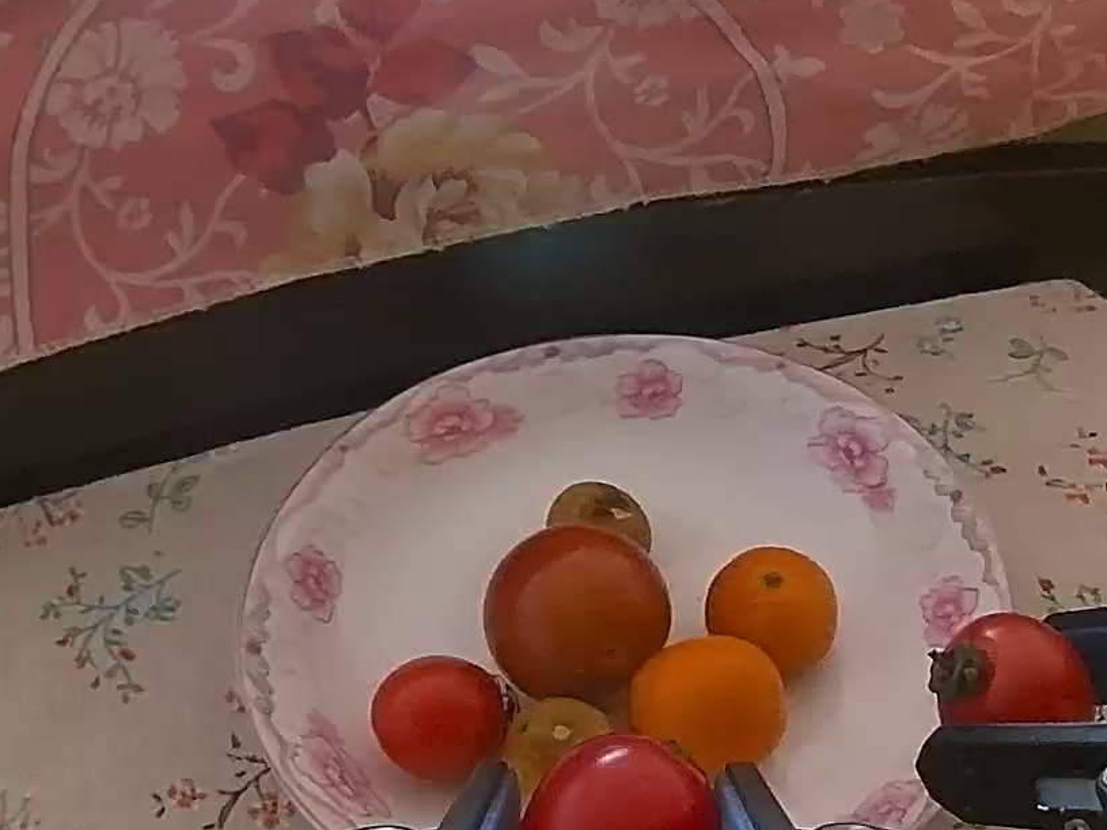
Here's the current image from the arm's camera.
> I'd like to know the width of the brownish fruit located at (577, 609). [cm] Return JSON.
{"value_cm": 4.0}
